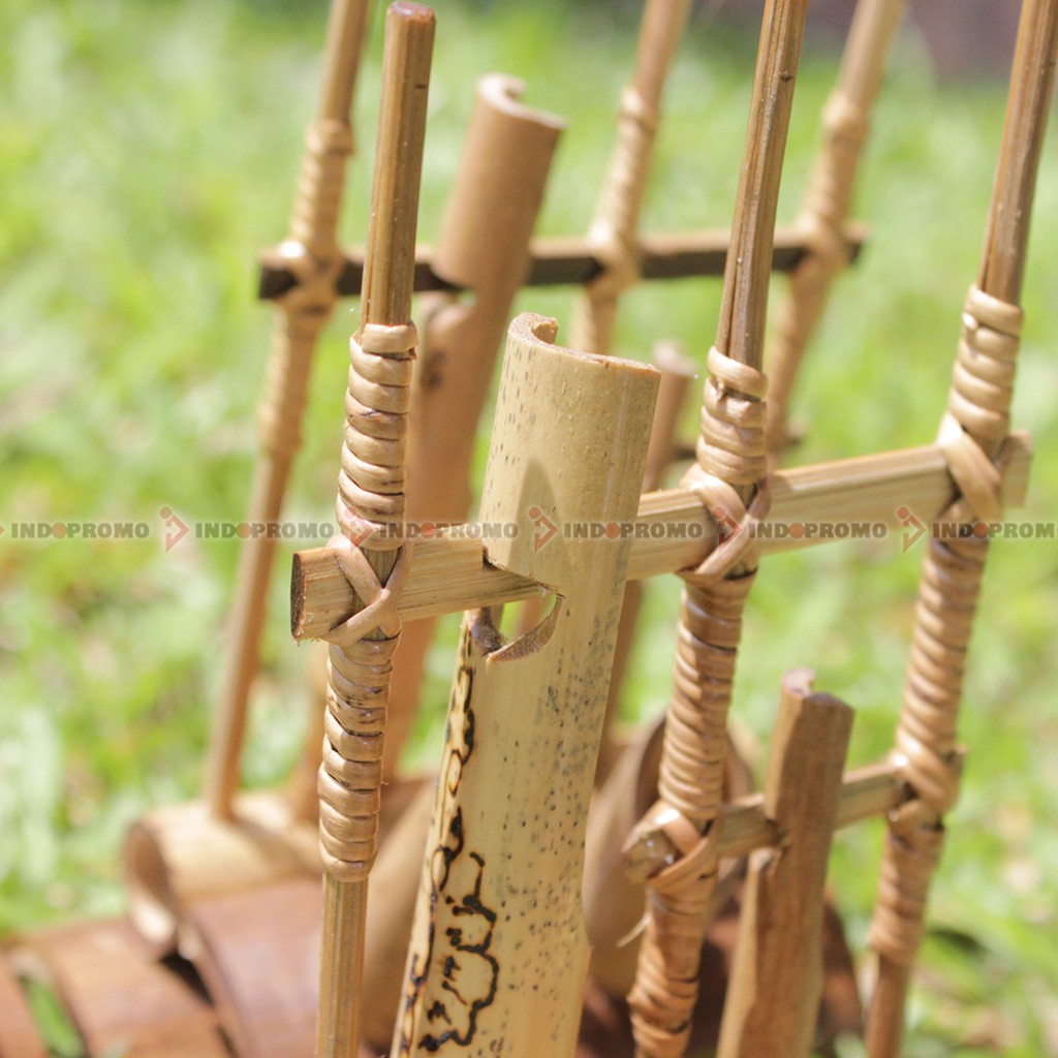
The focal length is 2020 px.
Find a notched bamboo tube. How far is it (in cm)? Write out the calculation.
Position in the image: (468, 334)
Endpoints: (383, 778), (516, 80)
Span in the image = sqrt((516 - 383)^2 + (778 - 80)^2) = 711 px
Actual span: about 10.5 cm
Distance from the camera = focal length * actual span / span in the image = 2020 * 10.5 / 711 = 29.8 cm
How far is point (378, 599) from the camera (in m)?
0.22
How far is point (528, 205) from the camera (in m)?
0.29
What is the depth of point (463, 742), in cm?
23.2
